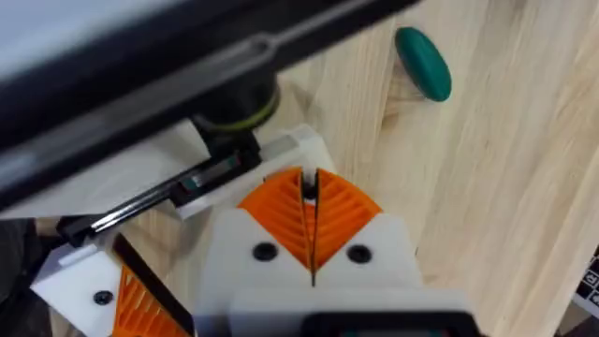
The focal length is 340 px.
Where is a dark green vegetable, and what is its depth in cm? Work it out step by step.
Location: (423, 61)
Edges: (400, 28), (447, 99)
Size in pixels = √((447 − 400)² + (99 − 28)²) = 85 px
Real size ≈ 9.1 cm
Depth = focal length × real size ÷ size in pixels = 340 × 9.1 ÷ 85 = 36.4 cm
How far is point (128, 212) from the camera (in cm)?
19.4
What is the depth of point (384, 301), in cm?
8.5
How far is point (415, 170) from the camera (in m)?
0.422
